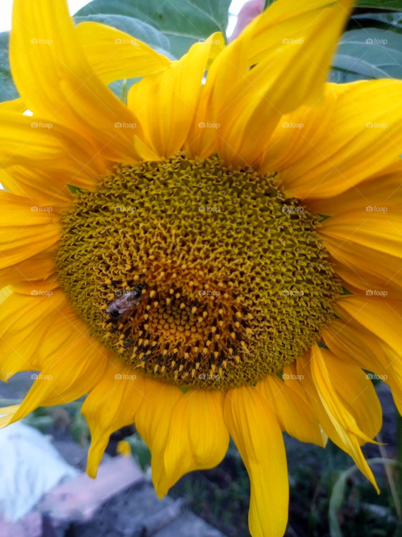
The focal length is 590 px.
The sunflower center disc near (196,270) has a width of 3.3 in.
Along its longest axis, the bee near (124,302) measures 0.5 in.
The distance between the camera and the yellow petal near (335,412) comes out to 7.0 in.
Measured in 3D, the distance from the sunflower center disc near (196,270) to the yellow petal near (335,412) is 2.4 in.
